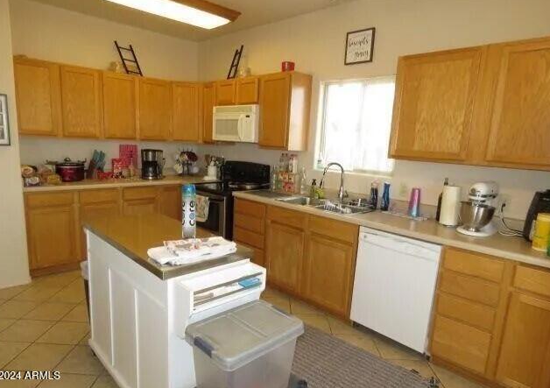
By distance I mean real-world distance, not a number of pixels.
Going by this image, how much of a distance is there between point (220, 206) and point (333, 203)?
1246mm

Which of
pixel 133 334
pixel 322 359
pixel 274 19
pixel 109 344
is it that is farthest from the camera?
pixel 274 19

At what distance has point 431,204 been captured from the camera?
2757 mm

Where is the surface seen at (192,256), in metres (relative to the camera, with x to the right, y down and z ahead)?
(-0.35, 0.26, 1.41)

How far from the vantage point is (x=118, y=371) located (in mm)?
1871

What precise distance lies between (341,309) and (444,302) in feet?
2.75

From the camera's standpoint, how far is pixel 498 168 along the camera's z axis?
240 centimetres

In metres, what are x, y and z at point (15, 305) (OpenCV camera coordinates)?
(-2.18, 0.93, 2.78)

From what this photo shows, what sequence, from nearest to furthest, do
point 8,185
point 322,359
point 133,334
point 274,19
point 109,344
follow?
1. point 133,334
2. point 109,344
3. point 322,359
4. point 8,185
5. point 274,19

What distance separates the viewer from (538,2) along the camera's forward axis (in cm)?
220

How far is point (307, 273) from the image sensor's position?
9.70 feet

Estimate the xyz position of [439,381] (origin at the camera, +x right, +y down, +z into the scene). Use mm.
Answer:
(1063, 1213, 2158)

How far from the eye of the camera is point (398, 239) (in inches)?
91.7

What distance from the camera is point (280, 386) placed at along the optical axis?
1.30 metres

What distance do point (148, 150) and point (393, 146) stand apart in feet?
9.71

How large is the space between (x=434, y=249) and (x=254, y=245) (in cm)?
175

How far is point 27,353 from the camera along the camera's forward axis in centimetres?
220

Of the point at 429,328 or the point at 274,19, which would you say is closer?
the point at 429,328

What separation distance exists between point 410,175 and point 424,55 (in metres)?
0.96

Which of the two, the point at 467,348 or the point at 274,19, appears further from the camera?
the point at 274,19

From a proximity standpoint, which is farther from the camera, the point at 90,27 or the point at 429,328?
the point at 90,27

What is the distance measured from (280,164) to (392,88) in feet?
4.72

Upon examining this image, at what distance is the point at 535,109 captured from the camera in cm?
198
